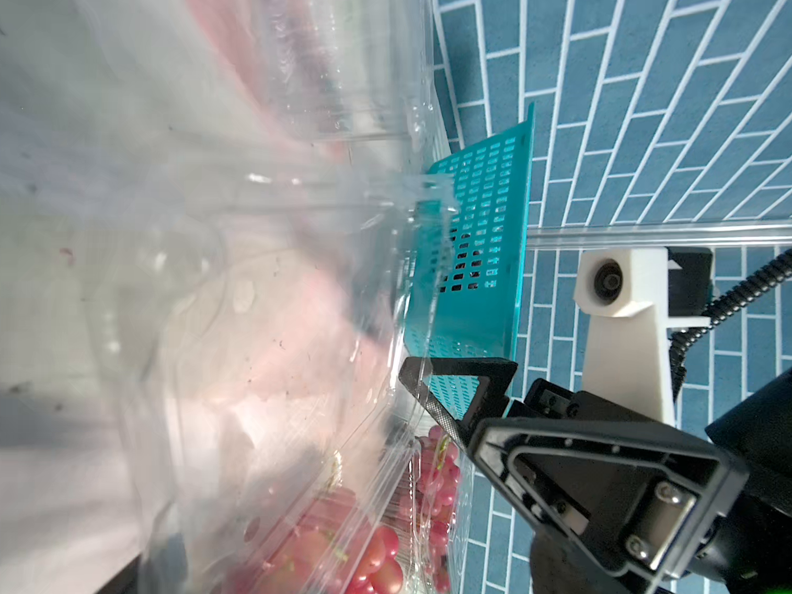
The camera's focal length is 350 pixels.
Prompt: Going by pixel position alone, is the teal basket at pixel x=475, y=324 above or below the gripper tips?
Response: Above

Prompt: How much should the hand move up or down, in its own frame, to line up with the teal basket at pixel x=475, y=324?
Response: 3.0 cm down

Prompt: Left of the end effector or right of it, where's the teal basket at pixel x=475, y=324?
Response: Right

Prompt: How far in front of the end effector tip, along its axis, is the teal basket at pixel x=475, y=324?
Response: 18.0 cm

